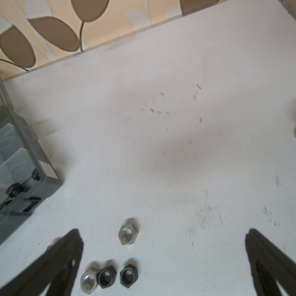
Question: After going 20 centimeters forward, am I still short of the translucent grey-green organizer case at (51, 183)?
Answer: nope

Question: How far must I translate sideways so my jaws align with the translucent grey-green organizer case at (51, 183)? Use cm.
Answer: left: 18.1 centimeters

